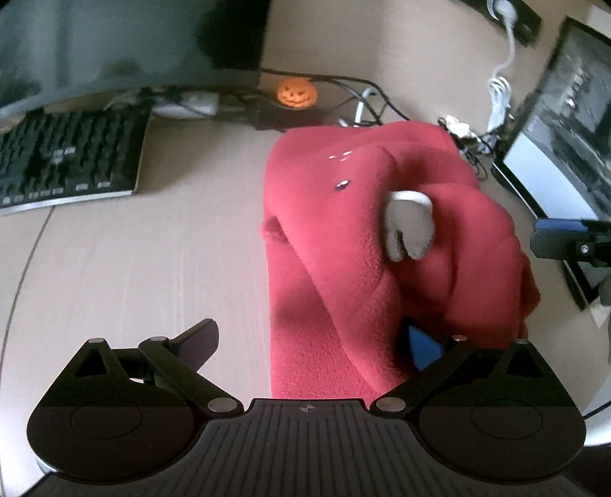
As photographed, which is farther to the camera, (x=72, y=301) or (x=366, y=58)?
(x=366, y=58)

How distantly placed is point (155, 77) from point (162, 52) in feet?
0.098

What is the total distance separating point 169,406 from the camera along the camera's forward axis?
0.186ft

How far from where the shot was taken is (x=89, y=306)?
18.3cm

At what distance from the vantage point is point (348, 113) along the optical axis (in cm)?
43.2

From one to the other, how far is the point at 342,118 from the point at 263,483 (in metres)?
0.476

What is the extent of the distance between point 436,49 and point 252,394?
1.836 feet

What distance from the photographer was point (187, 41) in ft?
0.730

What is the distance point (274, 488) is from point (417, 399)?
0.140ft

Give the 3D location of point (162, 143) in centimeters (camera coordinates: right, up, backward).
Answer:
(-18.8, 14.6, -32.1)

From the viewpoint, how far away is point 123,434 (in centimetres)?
4.3

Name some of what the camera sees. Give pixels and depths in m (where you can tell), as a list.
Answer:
- red fleece garment (367, 245)
- counter (134, 268): 0.216 m

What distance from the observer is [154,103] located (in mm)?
320

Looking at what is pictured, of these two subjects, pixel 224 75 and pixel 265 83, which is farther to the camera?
pixel 265 83

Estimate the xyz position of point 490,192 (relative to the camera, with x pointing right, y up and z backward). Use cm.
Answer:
(34.5, 11.4, -44.3)

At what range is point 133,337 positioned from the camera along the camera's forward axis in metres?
0.181

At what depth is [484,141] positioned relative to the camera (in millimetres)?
498

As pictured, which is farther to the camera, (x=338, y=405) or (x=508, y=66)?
(x=508, y=66)
